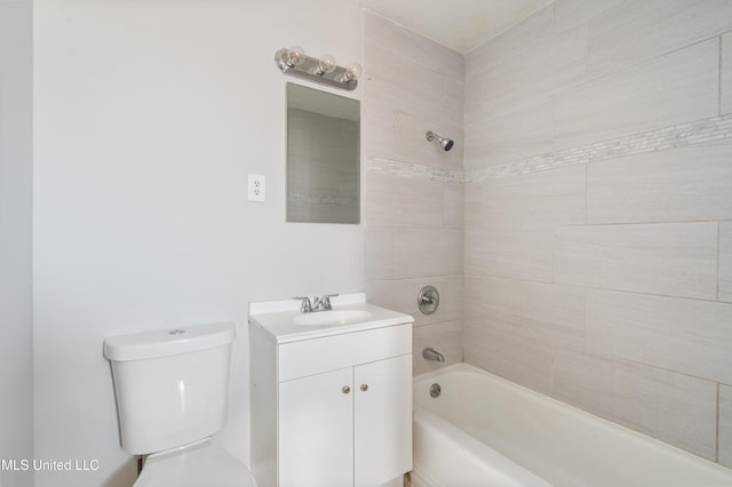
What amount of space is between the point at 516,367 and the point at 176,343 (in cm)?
170

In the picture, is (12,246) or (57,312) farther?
(57,312)

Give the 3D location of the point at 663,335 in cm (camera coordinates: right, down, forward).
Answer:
(118, 37, 122)

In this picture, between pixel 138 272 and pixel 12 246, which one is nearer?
pixel 12 246

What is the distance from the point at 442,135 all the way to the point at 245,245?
135cm

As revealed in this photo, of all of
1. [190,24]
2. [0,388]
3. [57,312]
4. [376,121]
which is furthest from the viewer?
[376,121]

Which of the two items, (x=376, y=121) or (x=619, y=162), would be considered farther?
(x=376, y=121)

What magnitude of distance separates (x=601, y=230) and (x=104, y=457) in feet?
7.10

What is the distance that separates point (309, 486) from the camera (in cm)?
109

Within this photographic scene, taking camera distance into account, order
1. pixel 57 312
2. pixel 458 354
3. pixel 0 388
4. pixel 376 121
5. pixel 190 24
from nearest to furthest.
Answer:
pixel 0 388 < pixel 57 312 < pixel 190 24 < pixel 376 121 < pixel 458 354

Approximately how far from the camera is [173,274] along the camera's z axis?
3.93 feet

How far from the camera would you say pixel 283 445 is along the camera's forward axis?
106cm

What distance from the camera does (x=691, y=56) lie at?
1139 mm

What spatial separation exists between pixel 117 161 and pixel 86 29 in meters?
0.45

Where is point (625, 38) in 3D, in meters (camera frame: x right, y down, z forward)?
(1.10, -0.87, 1.31)

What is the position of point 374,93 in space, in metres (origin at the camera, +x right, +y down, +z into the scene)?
(0.05, -0.82, 1.67)

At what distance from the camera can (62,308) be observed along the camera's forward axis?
1.03m

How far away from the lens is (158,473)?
95 cm

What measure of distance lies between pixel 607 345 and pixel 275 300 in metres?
1.52

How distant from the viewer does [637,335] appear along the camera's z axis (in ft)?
4.22

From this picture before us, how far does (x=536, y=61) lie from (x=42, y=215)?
2.24 m

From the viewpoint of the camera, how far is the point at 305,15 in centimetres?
148

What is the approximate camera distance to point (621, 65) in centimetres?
132
